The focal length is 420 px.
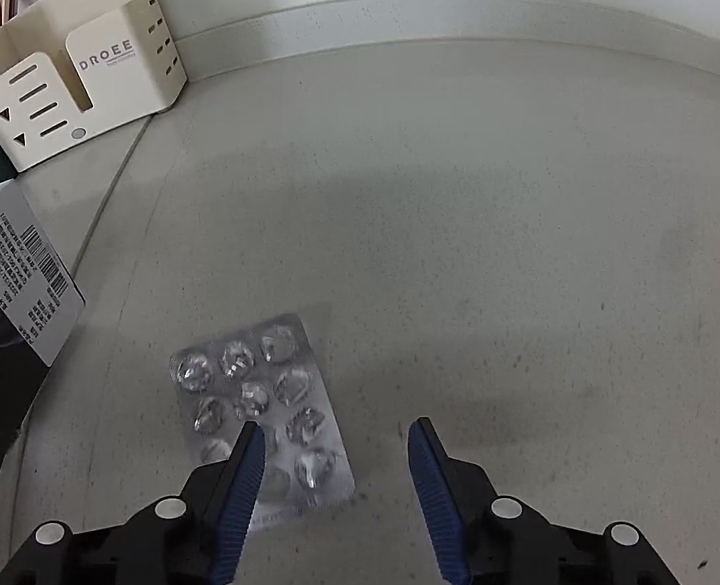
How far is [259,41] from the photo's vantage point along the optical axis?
13.92 inches

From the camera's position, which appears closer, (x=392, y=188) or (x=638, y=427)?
(x=638, y=427)

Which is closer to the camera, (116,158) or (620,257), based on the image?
(620,257)

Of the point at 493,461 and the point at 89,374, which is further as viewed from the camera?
the point at 89,374

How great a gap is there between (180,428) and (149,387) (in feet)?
0.087

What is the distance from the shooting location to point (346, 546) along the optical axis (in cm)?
11.4

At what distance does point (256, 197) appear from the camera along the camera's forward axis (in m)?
0.224

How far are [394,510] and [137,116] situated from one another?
37.7 centimetres

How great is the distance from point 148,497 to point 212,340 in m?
0.071

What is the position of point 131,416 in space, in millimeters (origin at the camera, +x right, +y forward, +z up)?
(-95, 148, -51)

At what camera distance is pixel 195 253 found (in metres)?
0.202

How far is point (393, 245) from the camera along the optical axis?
0.189 meters

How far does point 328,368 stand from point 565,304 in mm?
101

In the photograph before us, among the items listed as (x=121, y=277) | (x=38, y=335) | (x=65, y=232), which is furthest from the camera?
(x=65, y=232)

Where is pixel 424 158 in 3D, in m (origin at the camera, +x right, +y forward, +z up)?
(0.038, 0.230, 0.078)

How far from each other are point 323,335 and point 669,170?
25.0 cm

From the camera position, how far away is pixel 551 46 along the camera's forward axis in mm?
349

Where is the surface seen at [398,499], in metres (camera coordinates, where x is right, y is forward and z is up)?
(0.013, 0.122, -0.066)

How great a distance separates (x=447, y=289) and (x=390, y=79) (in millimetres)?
215

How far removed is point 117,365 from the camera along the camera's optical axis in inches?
6.50

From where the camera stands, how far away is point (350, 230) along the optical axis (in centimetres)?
19.8

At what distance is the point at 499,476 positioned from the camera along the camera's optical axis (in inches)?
4.81

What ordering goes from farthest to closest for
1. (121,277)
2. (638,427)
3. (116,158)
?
(116,158), (121,277), (638,427)
